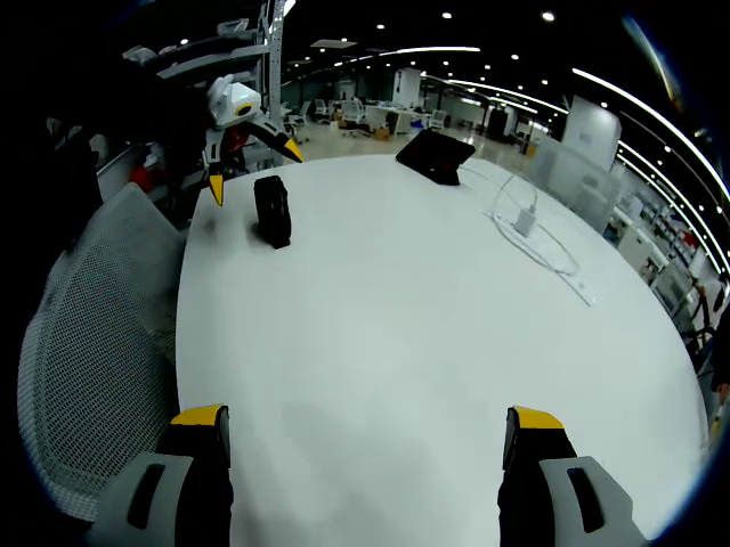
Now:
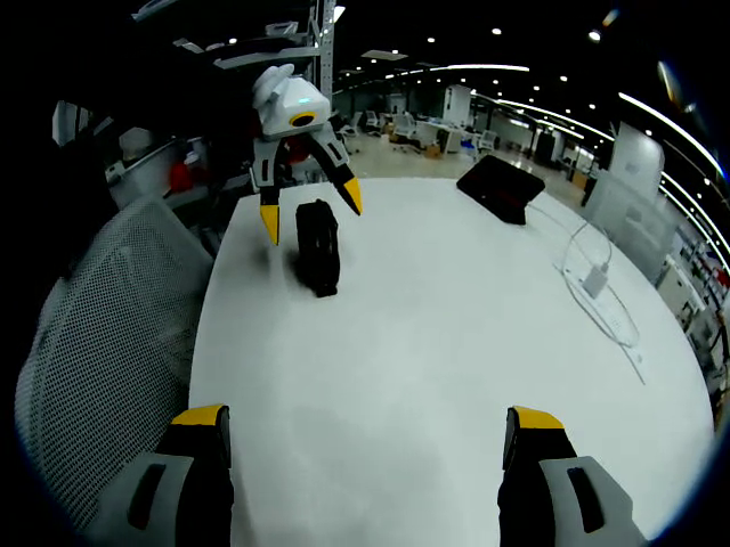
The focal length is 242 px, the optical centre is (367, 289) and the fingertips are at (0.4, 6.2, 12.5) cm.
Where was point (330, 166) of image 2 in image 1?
[270, 138]
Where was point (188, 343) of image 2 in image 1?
[170, 324]
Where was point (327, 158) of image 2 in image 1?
[266, 132]
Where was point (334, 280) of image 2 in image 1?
[288, 234]
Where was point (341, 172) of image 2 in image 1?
[280, 139]
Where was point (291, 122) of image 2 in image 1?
[236, 113]
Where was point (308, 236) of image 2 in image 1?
[265, 201]
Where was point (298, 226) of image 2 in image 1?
[255, 196]
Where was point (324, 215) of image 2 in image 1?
[276, 185]
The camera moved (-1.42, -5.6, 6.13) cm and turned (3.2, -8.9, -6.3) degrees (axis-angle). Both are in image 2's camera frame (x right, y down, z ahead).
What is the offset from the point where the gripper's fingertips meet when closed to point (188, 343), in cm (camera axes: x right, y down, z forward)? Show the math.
Same point in image 1: (170, 324)
Lens distortion: too large to triangulate
Depth by eye ≈ 22.8 cm
Right of the camera ≈ -21.5 cm
Down from the camera ≈ 6.5 cm
From the fingertips = (right, down, depth) − fingertips = (-21.5, 6.5, 22.8) − (0.4, 6.2, 12.5) = (-21.9, 0.3, 10.3) cm
Between the fingers? no
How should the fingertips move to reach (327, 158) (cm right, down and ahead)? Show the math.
Same point in image 1: (266, 132)
Lens distortion: too large to triangulate
Depth by eye ≈ 25.3 cm
Right of the camera ≈ -4.7 cm
Down from the camera ≈ -15.5 cm
From the fingertips = (right, down, depth) − fingertips = (-4.7, -15.5, 25.3) − (0.4, 6.2, 12.5) = (-5.1, -21.7, 12.8) cm
Between the fingers? no
